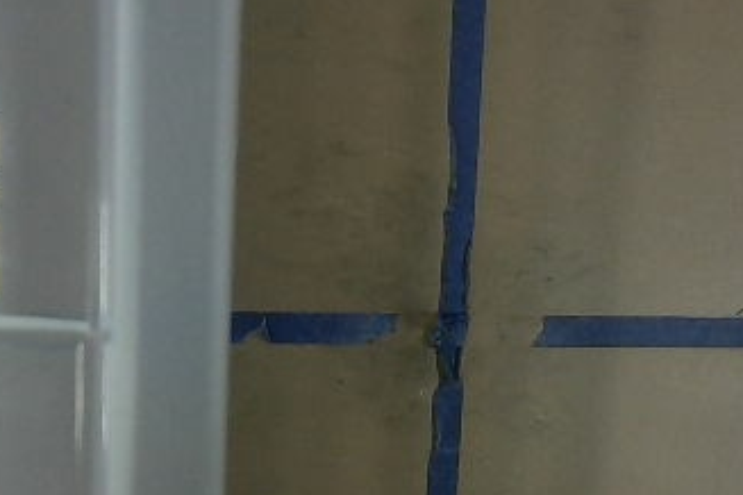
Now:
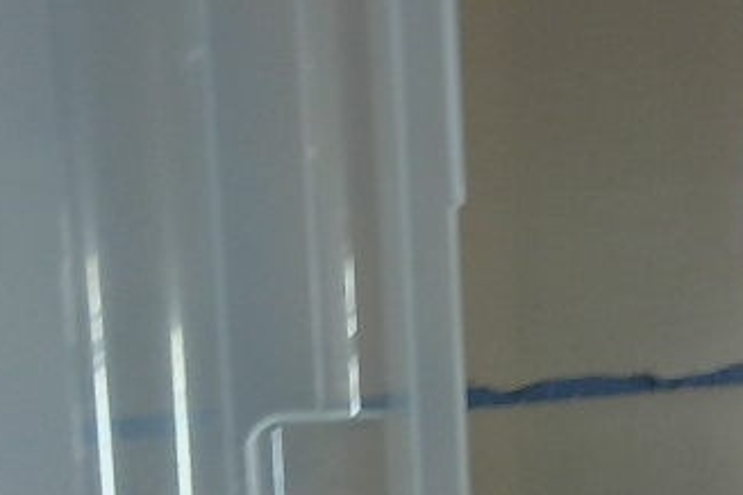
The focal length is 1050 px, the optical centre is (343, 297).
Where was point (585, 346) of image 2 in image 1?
out of view
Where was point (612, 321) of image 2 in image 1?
out of view
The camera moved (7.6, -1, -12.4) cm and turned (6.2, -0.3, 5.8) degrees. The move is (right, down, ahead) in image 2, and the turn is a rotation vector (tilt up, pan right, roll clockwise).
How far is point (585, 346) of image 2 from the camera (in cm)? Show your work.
In image 1: out of view, so can't triangulate
Depth ≈ 46.4 cm
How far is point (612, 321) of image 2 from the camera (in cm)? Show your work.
In image 1: out of view, so can't triangulate
Depth ≈ 46.4 cm
